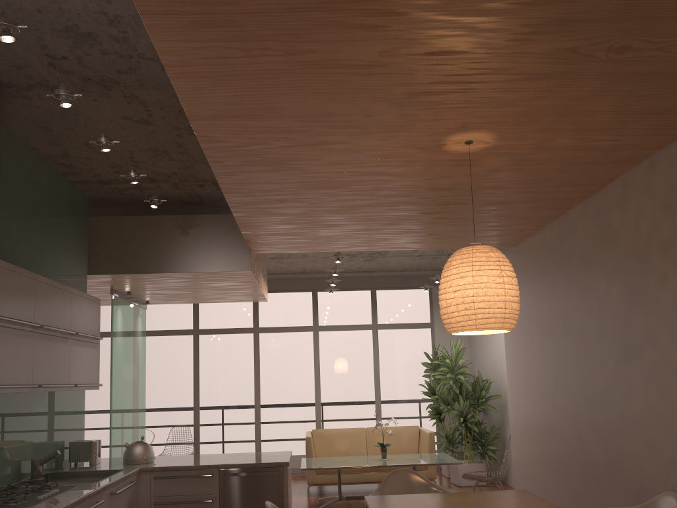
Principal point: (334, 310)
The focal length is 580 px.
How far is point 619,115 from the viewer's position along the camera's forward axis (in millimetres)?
2881

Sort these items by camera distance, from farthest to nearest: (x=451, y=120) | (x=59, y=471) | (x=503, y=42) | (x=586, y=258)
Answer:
(x=59, y=471), (x=586, y=258), (x=451, y=120), (x=503, y=42)

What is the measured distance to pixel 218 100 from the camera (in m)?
2.59

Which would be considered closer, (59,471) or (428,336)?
(59,471)

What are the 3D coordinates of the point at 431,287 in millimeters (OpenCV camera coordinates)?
(1696, -407, 10188)

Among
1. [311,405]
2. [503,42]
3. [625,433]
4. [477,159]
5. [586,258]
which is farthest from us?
[311,405]

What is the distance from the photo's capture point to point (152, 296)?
23.1ft

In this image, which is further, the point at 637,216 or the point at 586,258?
the point at 586,258

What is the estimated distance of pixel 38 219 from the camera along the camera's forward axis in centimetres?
459

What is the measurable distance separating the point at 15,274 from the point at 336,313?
22.7 ft

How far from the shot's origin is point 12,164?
4.21 meters

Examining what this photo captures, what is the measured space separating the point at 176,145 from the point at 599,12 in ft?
10.9

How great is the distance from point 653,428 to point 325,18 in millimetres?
2975

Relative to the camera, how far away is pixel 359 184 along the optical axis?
12.4 feet

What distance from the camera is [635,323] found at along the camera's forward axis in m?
3.65

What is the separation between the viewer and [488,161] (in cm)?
343

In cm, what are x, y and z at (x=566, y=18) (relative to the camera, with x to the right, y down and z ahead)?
(83, -104, 208)

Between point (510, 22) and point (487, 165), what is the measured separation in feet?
4.74

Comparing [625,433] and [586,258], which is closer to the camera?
[625,433]

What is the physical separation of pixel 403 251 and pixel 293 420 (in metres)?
3.46

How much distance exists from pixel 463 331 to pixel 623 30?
1.44 meters

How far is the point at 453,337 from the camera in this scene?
1012 centimetres

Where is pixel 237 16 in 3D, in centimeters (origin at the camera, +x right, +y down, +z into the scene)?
(-33, -101, 201)
